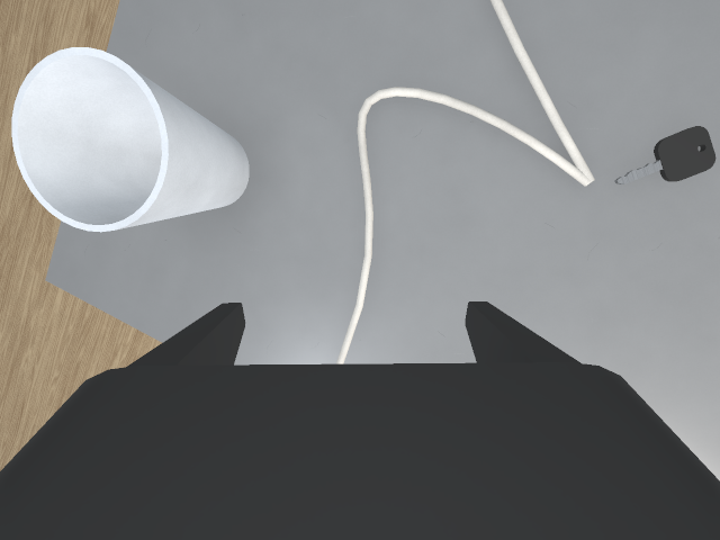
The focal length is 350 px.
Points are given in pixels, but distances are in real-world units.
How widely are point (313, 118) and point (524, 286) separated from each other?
0.576 ft

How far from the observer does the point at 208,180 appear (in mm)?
183

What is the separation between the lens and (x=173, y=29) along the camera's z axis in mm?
229

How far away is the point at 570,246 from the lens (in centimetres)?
21.7

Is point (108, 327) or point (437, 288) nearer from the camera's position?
point (437, 288)

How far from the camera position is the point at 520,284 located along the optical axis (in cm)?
22.5

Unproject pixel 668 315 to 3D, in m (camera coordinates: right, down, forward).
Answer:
(0.192, 0.028, 0.215)

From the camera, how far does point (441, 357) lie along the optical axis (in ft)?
0.790

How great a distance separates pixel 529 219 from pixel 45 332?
166.9 centimetres

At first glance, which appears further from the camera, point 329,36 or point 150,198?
point 329,36

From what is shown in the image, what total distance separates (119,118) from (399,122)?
15.9cm

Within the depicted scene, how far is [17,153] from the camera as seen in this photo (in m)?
0.153

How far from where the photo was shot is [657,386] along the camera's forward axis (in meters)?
0.223

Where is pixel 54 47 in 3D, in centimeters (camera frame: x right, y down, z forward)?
(-95.7, -69.6, 108.5)

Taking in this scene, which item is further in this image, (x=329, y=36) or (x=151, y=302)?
(x=151, y=302)

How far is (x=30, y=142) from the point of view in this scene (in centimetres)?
15.6

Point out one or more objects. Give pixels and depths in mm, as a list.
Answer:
- key [677,156]: 197 mm
- cup [116,145]: 194 mm

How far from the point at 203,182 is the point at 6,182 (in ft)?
5.068
